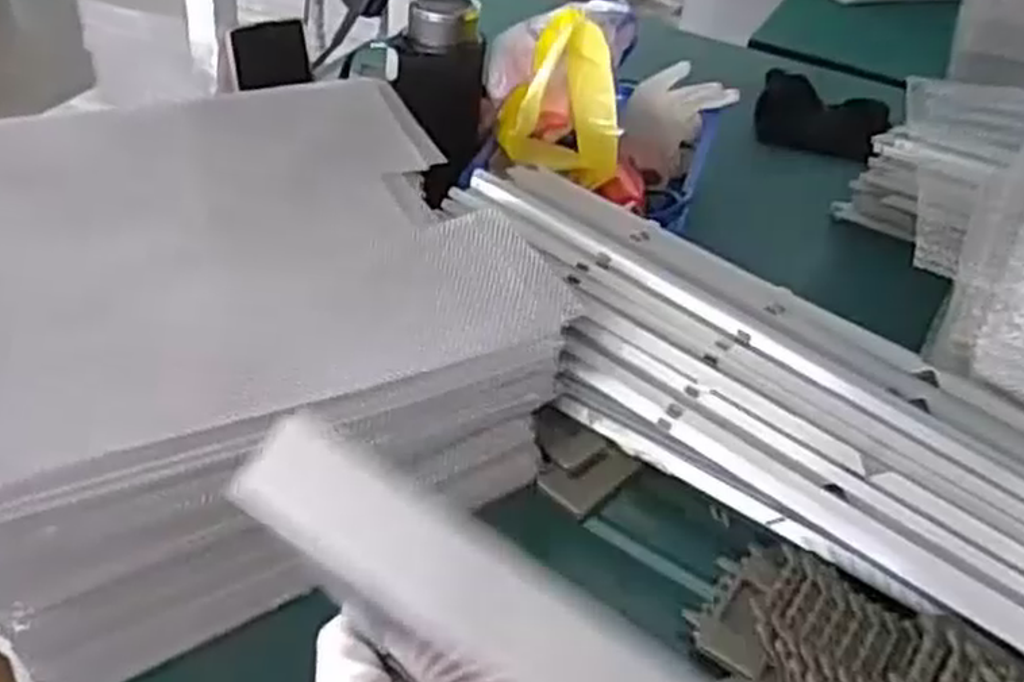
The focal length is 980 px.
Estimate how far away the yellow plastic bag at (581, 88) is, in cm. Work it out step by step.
Endpoints: (574, 6), (574, 182)
True span ≈ 16.6 cm
Span in pixels = 182 − 6 = 176 px
Distance from the camera = focal length × true span / span in pixels = 980 × 16.6 / 176 = 92.4 cm
